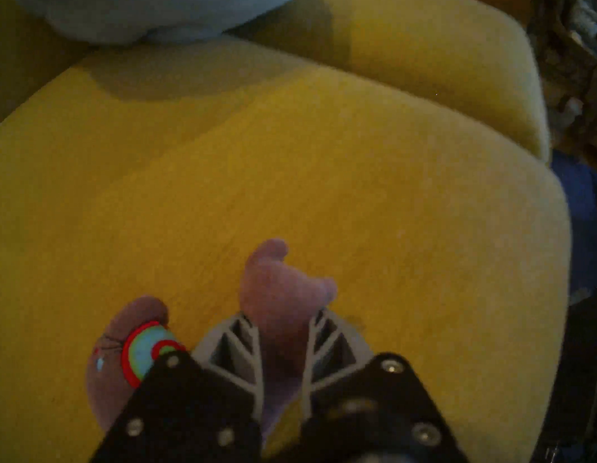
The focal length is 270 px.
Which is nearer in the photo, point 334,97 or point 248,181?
point 248,181

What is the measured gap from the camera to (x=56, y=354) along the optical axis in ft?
0.437

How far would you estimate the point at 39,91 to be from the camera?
277mm

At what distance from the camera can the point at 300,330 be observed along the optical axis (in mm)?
100

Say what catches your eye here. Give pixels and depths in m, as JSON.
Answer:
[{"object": "purple-grey plush toy", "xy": [275, 281], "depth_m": 0.103}]

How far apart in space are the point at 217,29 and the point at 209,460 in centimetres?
39.7

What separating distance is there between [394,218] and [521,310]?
0.107 meters

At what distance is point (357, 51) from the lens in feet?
1.162

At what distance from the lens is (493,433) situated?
0.127 metres

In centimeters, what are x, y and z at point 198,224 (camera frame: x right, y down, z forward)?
(-6.7, -0.5, 17.9)

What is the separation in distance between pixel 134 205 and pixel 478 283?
0.243 metres

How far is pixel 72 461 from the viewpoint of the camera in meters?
0.105

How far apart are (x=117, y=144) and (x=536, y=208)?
365 mm

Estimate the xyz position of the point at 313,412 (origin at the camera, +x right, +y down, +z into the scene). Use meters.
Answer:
(0.004, 0.044, 0.062)

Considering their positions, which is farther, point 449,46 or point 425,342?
point 449,46

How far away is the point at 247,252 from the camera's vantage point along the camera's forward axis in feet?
0.560

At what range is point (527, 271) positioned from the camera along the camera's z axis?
17.9 centimetres

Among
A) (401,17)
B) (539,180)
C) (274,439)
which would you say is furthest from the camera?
(401,17)
